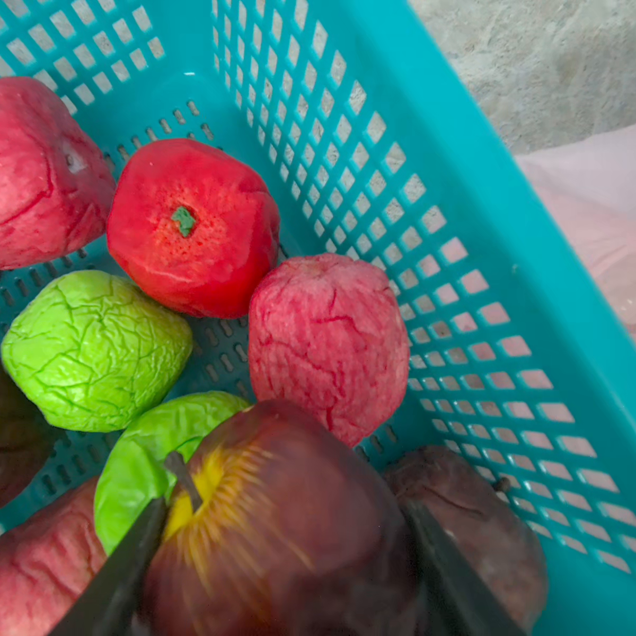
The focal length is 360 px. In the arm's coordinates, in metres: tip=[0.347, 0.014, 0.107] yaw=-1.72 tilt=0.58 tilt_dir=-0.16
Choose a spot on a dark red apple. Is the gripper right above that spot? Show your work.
Dark red apple: pixel (287, 555)
Going straight down, the gripper lands at: (302, 521)
Gap right in the image ≈ -0.003 m
Gap up in the image ≈ 0.007 m, ignoring height (the point only appears below the landing spot because of the viewpoint)
Image right, in the arm's axes = (cos(yaw), sin(yaw)) = (cos(-1.72), sin(-1.72)) = (-0.149, -0.989)
Image up, in the arm's axes = (-sin(yaw), cos(yaw)) = (0.989, -0.149)
Move = gap right × image right + gap up × image up = -0.003 × (-0.149, -0.989) + 0.007 × (0.989, -0.149) = (0.007, 0.002) m
Goal = tip + move = (0.347, 0.014) + (0.007, 0.002) = (0.354, 0.016) m
Distance to move = √(0.007² + 0.002²) = 0.007 m
Lined up (within 0.02 m)? 0.007 < 0.02, so yes
